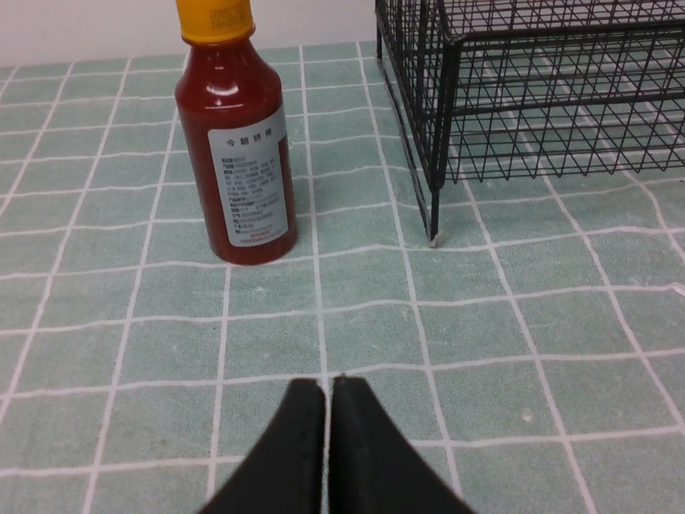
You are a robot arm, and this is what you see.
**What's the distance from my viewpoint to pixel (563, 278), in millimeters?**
It's roughly 342 mm from the lens.

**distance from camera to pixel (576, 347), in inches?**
12.0 in or so.

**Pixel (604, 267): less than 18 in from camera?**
Yes

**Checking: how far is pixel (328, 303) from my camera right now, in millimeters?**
Around 326 mm.

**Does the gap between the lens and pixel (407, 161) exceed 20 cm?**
Yes

